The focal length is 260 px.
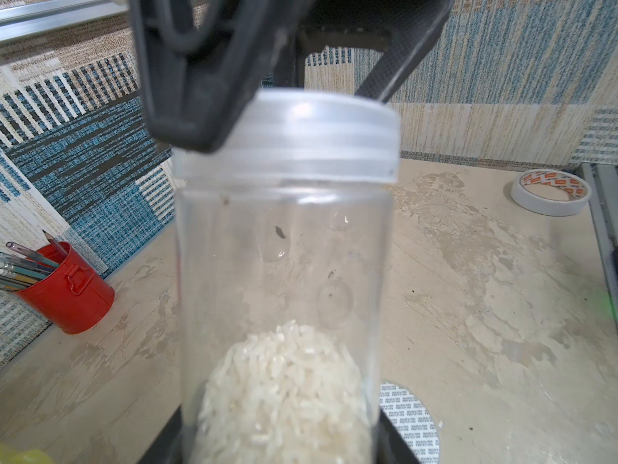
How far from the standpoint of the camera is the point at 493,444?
0.882 feet

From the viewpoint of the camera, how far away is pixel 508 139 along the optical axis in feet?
1.816

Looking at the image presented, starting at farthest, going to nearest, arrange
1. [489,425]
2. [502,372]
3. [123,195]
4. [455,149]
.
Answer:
[455,149], [123,195], [502,372], [489,425]

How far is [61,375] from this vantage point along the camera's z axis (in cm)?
34.4

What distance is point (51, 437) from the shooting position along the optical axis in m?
0.294

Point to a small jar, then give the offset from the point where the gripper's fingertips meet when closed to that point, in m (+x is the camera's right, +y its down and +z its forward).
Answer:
[284,261], offset (0.005, -0.042, -0.037)

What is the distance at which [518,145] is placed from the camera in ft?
1.812

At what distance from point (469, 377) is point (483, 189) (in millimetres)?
320

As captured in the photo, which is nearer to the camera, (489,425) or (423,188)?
(489,425)

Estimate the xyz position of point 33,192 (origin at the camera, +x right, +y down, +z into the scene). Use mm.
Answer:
(-456, -60, 381)

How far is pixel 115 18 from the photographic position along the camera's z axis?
1.373ft

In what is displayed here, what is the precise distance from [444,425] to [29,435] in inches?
19.33

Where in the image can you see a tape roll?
(549, 192)

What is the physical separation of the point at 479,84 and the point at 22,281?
2.750ft

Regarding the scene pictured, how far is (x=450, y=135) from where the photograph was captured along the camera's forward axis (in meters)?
0.597

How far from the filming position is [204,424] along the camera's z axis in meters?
0.060

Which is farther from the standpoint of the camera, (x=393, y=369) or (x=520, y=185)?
(x=520, y=185)

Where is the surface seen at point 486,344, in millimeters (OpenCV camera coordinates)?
(202, 121, 327)

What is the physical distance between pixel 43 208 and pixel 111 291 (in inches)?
6.91
